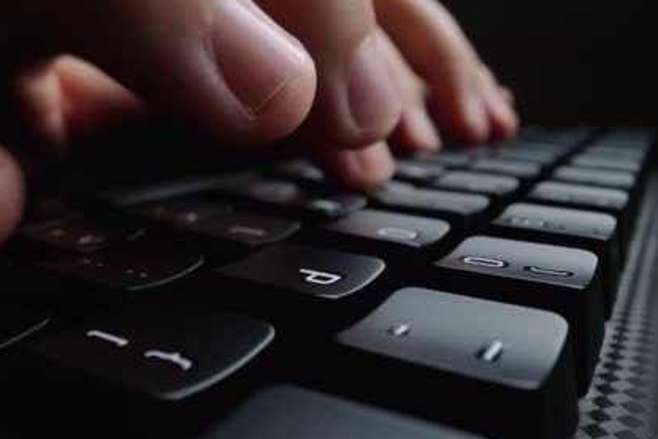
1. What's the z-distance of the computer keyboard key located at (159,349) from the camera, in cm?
5.6
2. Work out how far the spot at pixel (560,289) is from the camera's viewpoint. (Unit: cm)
6.5
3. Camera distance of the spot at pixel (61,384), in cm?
5.3
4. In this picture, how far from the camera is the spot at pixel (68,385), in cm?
5.3
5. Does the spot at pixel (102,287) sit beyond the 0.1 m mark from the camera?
no
